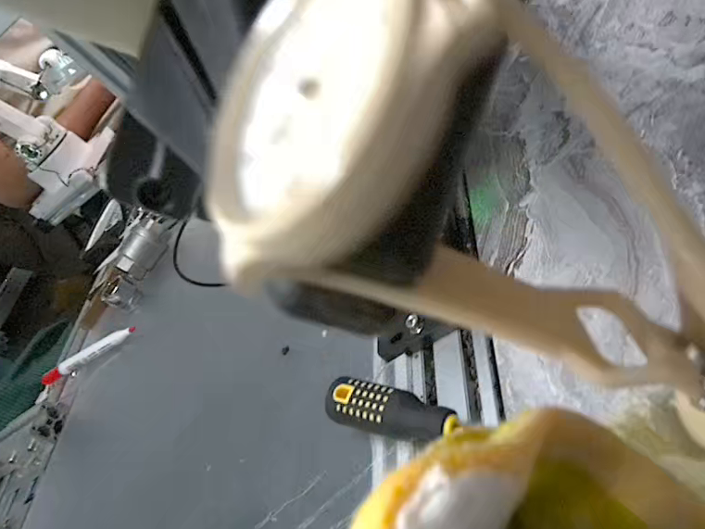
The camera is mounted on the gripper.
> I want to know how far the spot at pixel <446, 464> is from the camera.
3.1 in
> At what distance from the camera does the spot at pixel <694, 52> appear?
15.4 in
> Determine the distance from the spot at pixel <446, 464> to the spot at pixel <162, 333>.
26.3 in
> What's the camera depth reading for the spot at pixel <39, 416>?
29.7 in
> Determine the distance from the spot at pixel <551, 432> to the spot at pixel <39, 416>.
30.1 in
